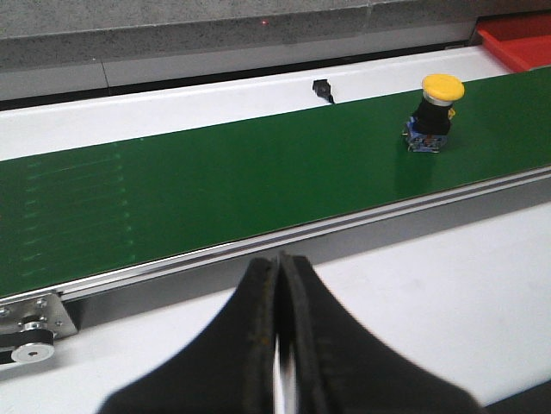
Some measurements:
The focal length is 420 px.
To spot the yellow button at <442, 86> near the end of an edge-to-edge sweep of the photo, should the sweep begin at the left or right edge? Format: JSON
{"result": "left"}
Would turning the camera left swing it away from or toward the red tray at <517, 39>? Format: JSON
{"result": "away from"}
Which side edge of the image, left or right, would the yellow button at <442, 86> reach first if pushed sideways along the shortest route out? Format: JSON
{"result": "right"}
